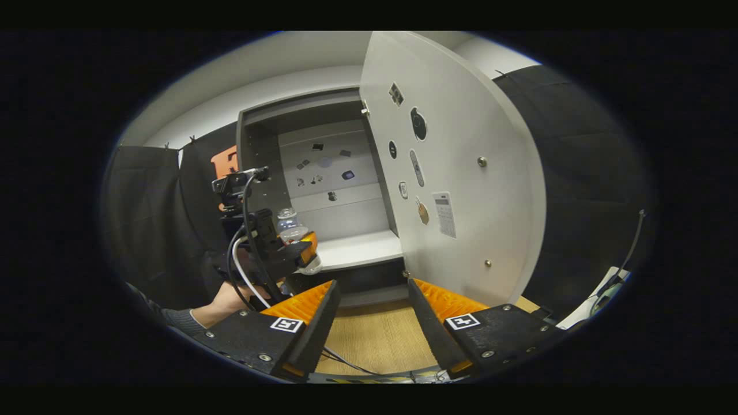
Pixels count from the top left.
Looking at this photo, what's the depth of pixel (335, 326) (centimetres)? It's about 53.3 centimetres away.
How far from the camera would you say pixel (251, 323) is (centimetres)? That's 5.7 centimetres.
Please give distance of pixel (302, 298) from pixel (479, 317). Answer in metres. approx 0.120 metres
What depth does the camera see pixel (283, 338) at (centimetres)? It's 5.3 centimetres away.
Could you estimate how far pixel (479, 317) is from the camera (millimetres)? Looks like 62 millimetres.
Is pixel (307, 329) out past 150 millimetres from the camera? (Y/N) N
